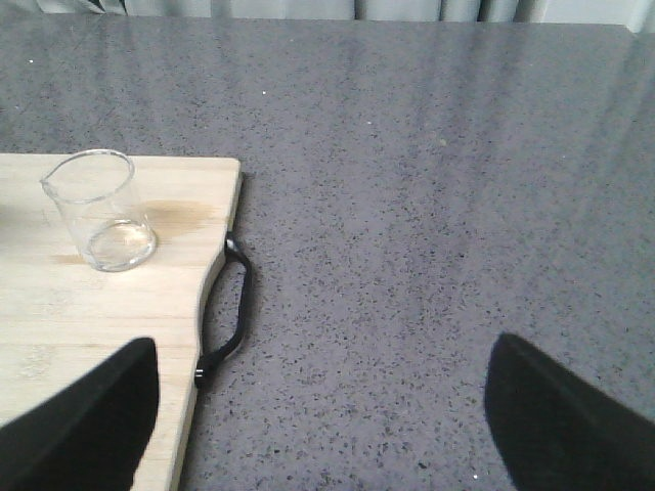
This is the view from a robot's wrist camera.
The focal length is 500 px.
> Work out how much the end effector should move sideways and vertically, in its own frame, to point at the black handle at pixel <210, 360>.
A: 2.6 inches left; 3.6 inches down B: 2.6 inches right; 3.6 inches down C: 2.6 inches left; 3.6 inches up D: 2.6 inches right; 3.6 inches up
A
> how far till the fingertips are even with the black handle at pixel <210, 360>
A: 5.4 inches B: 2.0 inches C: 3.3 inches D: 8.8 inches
A
